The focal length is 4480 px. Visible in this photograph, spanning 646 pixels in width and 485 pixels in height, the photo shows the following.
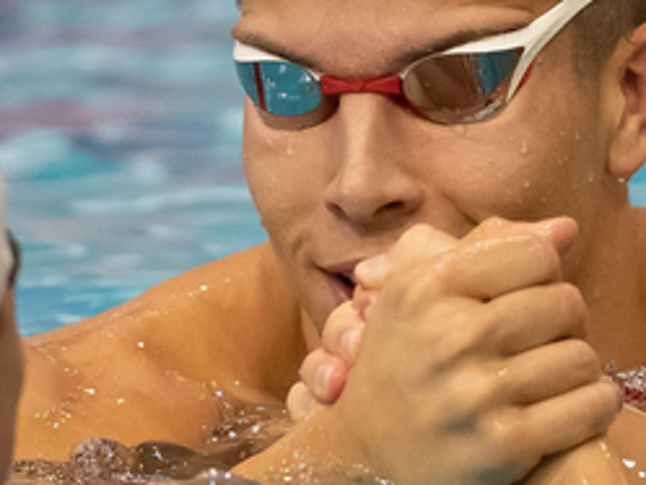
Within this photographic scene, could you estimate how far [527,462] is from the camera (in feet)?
20.5

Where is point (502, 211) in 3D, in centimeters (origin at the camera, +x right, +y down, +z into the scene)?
(29, -5, 722)

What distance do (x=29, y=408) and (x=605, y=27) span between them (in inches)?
46.3

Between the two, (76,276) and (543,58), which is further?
(76,276)

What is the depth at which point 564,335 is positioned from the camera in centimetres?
638

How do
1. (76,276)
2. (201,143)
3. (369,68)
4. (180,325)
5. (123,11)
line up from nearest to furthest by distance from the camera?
(369,68), (180,325), (76,276), (201,143), (123,11)

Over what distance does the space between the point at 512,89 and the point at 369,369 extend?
38.0 inches

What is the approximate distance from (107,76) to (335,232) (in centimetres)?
1038

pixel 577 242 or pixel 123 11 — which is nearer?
pixel 577 242

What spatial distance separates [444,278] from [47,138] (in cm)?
946

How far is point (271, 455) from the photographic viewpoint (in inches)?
266

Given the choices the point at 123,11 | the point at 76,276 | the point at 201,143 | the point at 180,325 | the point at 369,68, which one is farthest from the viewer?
the point at 123,11

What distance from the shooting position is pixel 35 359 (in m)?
7.98

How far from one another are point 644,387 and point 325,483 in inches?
64.7

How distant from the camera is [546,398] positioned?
20.5 feet

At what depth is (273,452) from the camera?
6739mm

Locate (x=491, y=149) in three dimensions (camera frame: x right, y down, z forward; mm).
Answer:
(269, -149, 7154)

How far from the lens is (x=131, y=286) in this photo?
12400 millimetres

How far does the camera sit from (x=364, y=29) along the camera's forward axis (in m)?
7.03

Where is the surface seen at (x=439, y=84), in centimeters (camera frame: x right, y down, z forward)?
(18, -25, 704)

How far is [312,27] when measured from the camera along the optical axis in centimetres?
707

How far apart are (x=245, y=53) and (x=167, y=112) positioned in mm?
9157

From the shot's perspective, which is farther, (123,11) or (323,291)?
(123,11)
